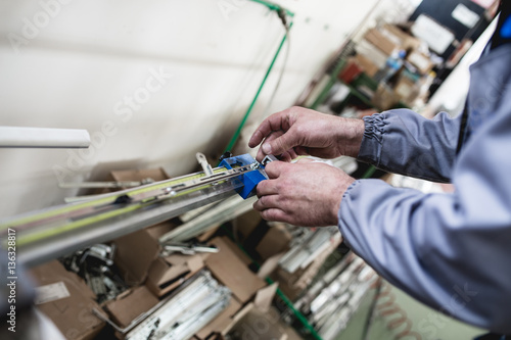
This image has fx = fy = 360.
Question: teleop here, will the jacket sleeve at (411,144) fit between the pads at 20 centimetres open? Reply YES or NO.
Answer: YES.

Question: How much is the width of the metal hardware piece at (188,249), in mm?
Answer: 35 millimetres.

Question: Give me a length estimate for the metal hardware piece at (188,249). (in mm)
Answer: 185 millimetres.

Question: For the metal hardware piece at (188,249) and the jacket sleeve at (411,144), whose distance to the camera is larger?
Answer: The metal hardware piece.

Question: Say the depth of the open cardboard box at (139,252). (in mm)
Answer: 1169 millimetres.

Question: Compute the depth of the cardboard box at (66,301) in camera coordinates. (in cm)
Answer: 97.1 centimetres.

